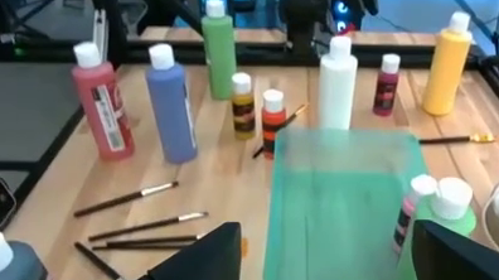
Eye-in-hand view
Which is nearer to the fingertips of the gripper, the pink paint bottle at column 424, row 183 or the purple bottle at column 166, row 72? Use a full sentence. Of the purple bottle at column 166, row 72 and the pink paint bottle at column 424, row 183, the fingertips are closer to the pink paint bottle.
